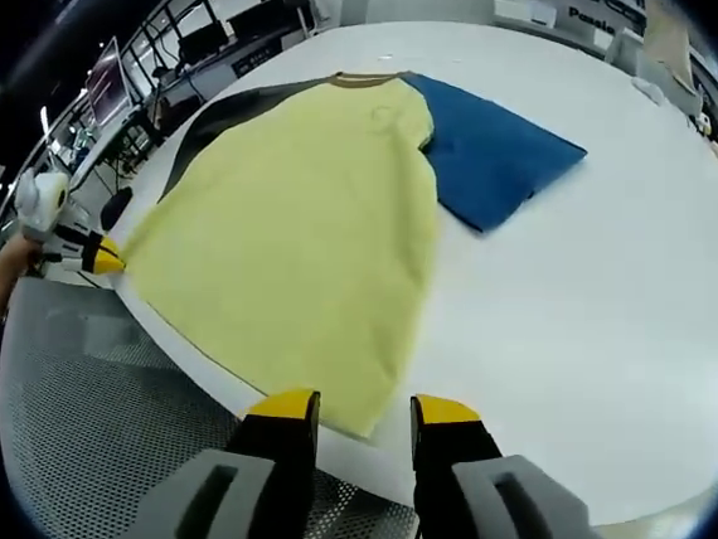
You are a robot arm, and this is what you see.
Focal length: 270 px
yellow garment pixel: [305, 223]
